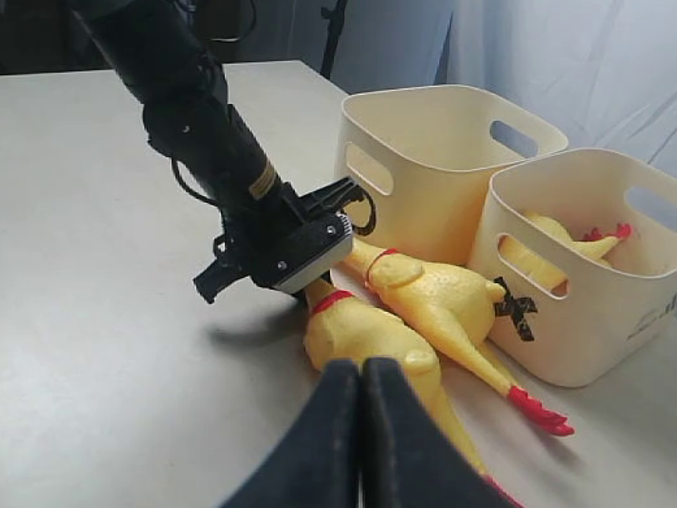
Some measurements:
(1) Which of pixel [559, 85] and pixel [419, 117] is at the greater distance from the camera?
Solution: pixel [559, 85]
(2) Tell me the distance from the viewpoint to pixel [252, 468]. Use inches. A rough figure will do.
Solution: 18in
(3) How far away does pixel [493, 78] sit from the point where this was shot? Use inches. A rough figure will do.
Solution: 42in
(4) Using depth, how far is pixel [493, 78] from pixel [419, 117]? Use inches. A rough figure will do.
Solution: 14in
(5) What is the distance between pixel [252, 468] and pixel [651, 456], measured point to point? Use inches. A rough figure will do.
Solution: 13in
(6) Is pixel [651, 456] or is pixel [521, 111] the farther one from the camera?
Solution: pixel [521, 111]
